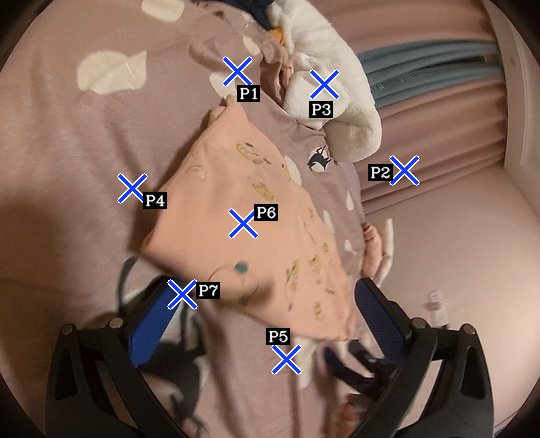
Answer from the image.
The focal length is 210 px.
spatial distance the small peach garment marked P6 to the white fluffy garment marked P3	41 centimetres
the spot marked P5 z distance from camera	16 centimetres
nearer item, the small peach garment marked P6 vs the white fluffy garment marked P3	The small peach garment
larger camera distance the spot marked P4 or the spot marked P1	The spot marked P1
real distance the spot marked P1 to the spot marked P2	150 centimetres
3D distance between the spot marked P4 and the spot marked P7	6 centimetres
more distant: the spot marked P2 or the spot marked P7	The spot marked P2
